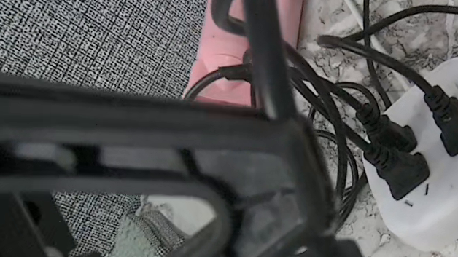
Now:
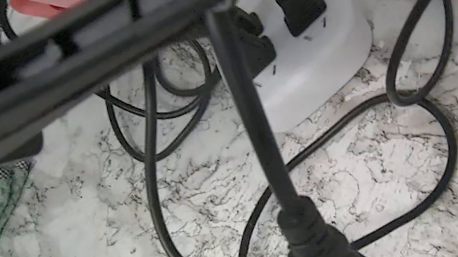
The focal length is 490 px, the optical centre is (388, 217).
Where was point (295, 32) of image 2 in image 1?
[452, 151]
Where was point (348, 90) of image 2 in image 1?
out of view
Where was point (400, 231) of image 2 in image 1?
out of view
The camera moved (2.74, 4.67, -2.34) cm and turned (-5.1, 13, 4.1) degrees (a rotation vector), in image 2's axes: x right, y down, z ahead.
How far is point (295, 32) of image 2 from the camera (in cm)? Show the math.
Match in image 1: (452, 151)
Lens distortion: small, but non-square pixels can throw off triangulation
Depth ≈ 30.6 cm
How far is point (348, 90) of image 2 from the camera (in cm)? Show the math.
Match in image 1: out of view, so can't triangulate
Depth ≈ 32.0 cm
